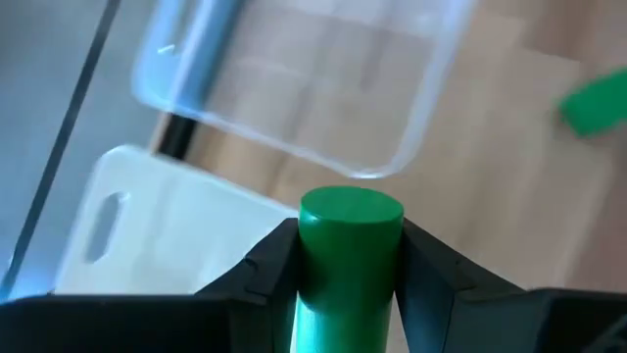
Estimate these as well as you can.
What's the range from the camera to pixel (192,94), in inches?
Approximately 10.8 inches
Depth of the green cylindrical block located at (350,244) from the viewer, in inches?
Approximately 3.1 inches
Quick sanity check: pixel (121,210) more than 7 inches out from the camera? (yes/no)
Yes
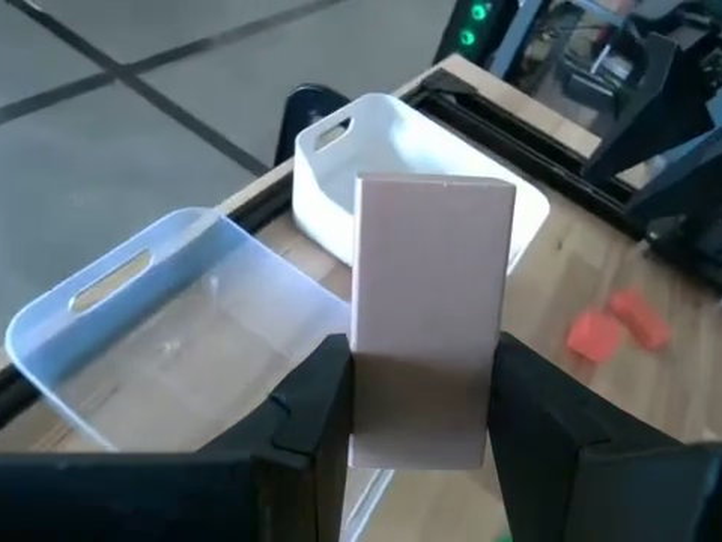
What's the range from the camera to the flat rectangular tan block located at (426,307), in inches?
Approximately 3.7 inches
Depth of pixel (673,359) from the viewer, in inches?
Approximately 18.0 inches
Quick sanity check: pixel (26,301) more than 81 inches out from the camera? (yes/no)
No
